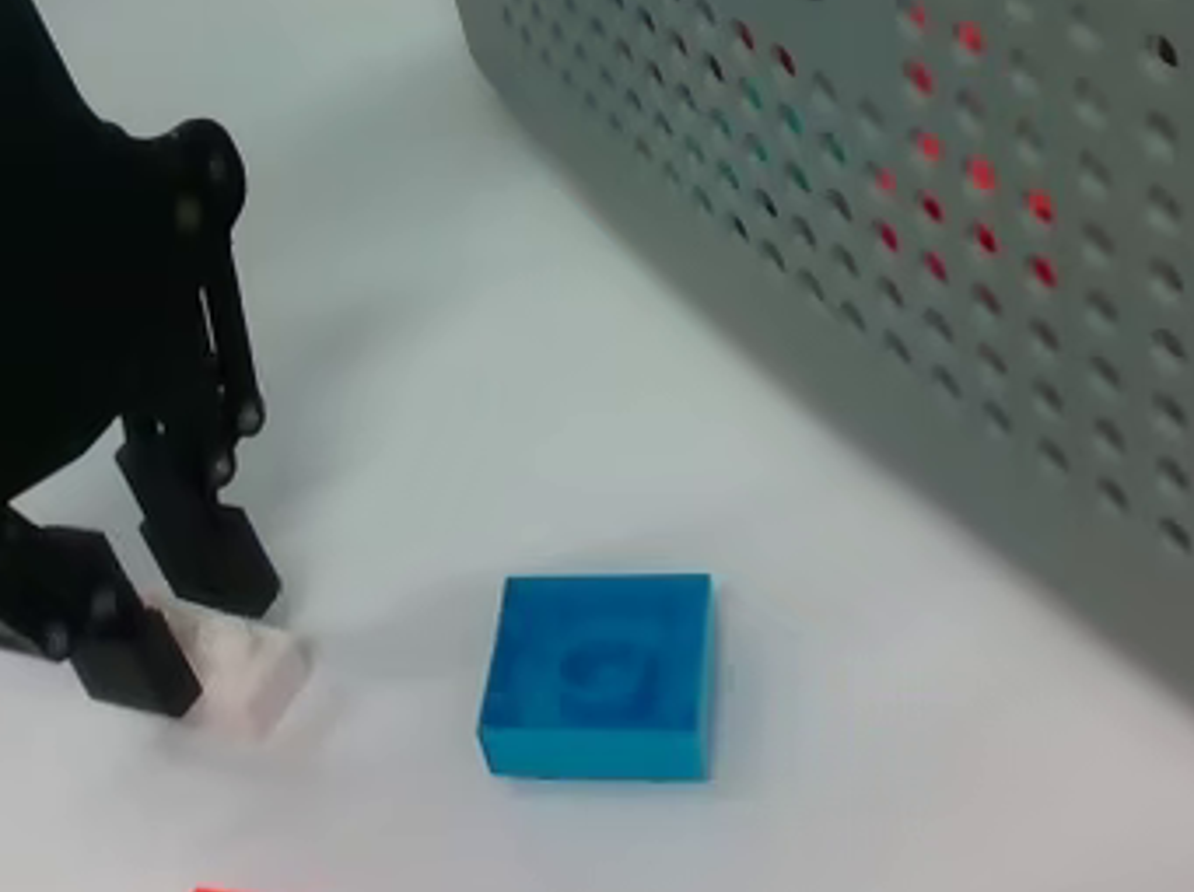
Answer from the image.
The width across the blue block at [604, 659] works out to 3.2 cm.
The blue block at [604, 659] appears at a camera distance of 31.2 cm.
